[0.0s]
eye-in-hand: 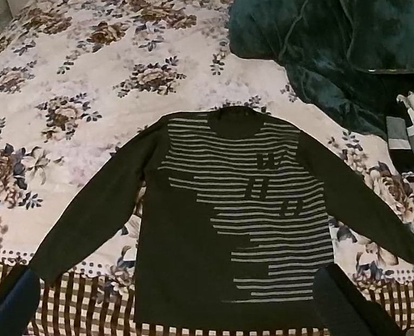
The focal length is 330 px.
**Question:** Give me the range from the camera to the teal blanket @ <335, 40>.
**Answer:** About 0.992m

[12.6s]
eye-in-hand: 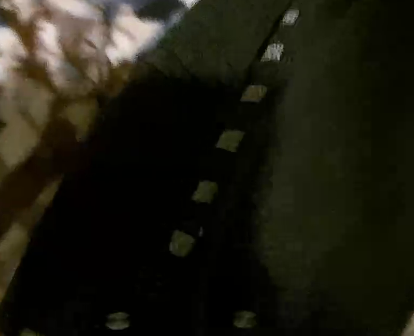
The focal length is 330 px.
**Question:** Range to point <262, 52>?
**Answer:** About 0.130m

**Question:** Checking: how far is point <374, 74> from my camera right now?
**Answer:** About 0.137m

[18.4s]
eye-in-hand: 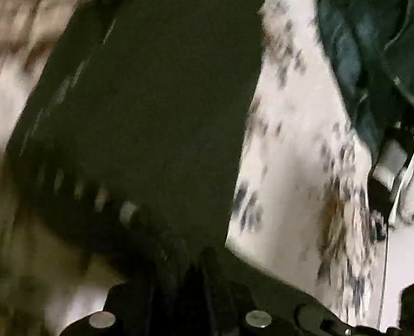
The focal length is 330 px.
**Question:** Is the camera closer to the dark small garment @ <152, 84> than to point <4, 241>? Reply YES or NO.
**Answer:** NO

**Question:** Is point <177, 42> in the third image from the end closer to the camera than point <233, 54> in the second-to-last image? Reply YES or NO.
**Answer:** NO

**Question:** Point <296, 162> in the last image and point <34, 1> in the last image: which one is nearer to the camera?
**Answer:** Point <34, 1> in the last image

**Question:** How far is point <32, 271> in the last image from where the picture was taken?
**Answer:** About 0.194m

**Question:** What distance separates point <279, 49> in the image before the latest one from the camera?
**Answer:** About 0.131m

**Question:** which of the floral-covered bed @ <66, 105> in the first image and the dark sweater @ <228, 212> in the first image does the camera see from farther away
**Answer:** The floral-covered bed

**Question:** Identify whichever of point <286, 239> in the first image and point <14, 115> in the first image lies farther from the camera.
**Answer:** Point <14, 115> in the first image

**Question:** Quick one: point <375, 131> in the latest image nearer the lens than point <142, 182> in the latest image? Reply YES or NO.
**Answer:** NO

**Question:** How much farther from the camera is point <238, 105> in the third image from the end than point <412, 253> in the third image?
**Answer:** 0.223m

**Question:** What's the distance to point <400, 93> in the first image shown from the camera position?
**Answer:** About 0.952m

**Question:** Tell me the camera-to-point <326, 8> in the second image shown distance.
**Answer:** About 0.139m

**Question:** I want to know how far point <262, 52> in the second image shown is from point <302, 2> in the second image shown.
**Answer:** About 0.039m

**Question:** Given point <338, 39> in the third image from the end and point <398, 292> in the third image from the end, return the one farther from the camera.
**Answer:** Point <338, 39> in the third image from the end

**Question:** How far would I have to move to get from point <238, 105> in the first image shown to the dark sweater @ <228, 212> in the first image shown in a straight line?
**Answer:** About 0.366m

